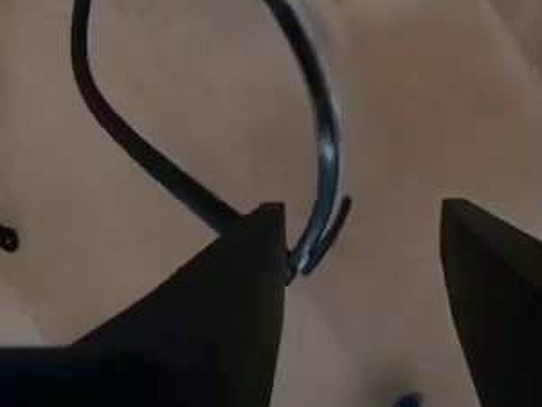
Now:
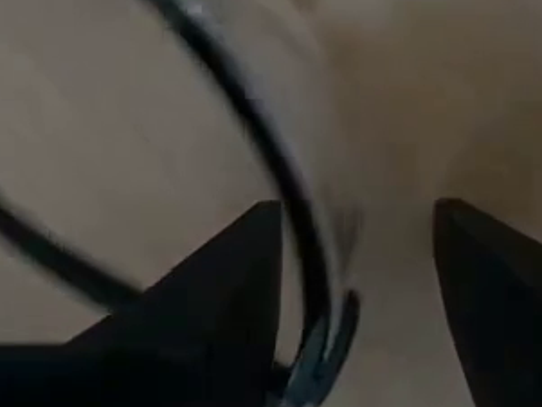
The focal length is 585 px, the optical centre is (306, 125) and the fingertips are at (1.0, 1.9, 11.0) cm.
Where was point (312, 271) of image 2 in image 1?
[326, 191]
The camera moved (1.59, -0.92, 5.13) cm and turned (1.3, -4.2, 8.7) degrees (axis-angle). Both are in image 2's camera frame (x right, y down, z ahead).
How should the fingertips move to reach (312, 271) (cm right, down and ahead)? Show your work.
Same point in image 1: (326, 191)
Lens distortion: small
Without the rotation = (326, 191) rotated by (-1.3, 4.2, -8.7) degrees = (380, 198)
Shift in y = 198 - 271 = -73 px
Pixels from centre = 198 - 125 = 73 px
Depth = (focal length * move down - pixels from centre * move ahead) / shift = (585 * (-0.92) - 73 * 5.13) / (-73) = (-538.2 - 374.49) / (-73) = -912.69 / (-73) = 12.5 cm
Right of the camera = (x - centre x) * depth / focal length = (312 - 306) * 12.5 / 585 = 0.1 cm
Down from the camera = (y - centre y) * depth / focal length = (271 - 125) * 12.5 / 585 = 3.1 cm
From the fingertips = (right, down, depth) - fingertips = (0.1, 3.1, 12.5) - (1.0, 1.9, 11.0) = (-0.9, 1.2, 1.5) cm
Would the fingertips close on that exact spot? maybe
